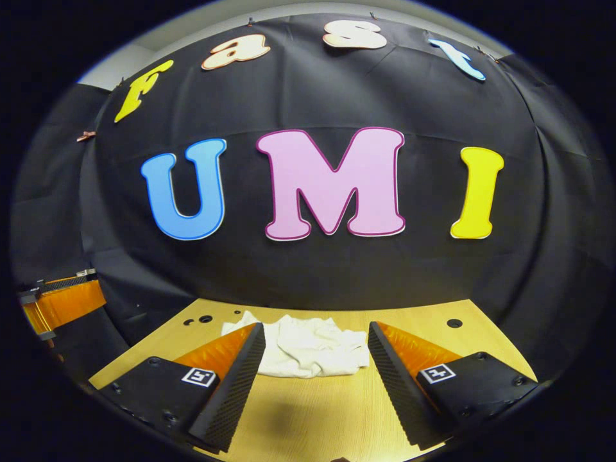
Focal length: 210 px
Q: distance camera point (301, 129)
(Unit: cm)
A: 44.5
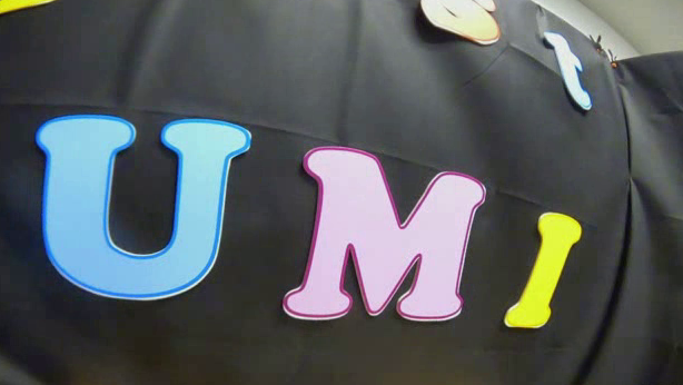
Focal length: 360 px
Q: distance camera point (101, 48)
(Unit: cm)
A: 47.0
